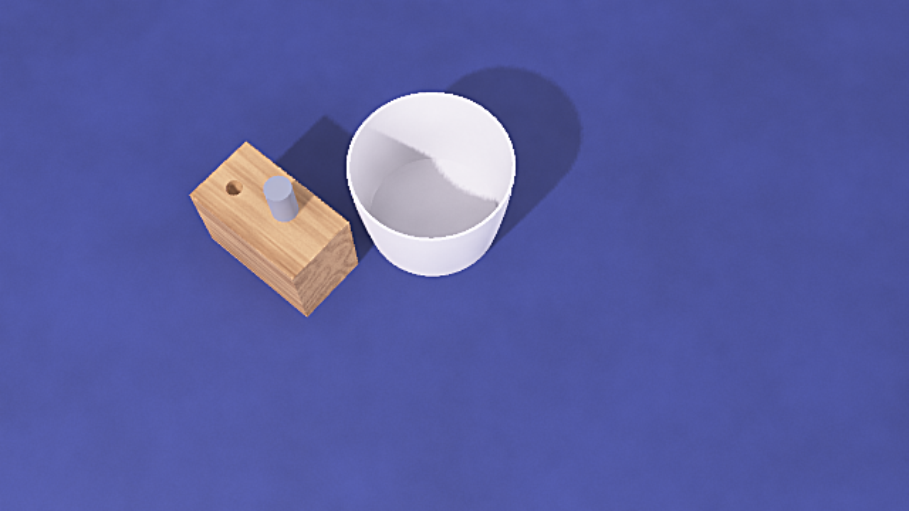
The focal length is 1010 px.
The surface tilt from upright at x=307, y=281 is 0°.
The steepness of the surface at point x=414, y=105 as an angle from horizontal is 87°.
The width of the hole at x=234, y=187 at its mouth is 0.3 in.
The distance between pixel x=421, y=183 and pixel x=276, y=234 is 3.5 in.
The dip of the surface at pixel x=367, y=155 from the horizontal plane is 84°.
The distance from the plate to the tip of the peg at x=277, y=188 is 0.8 in.
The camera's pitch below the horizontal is 66°.
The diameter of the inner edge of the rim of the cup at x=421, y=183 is 2.8 in.
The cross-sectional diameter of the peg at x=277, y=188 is 0.5 in.
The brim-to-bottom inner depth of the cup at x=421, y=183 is 2.0 in.
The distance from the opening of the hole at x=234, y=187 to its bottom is 0.2 in.
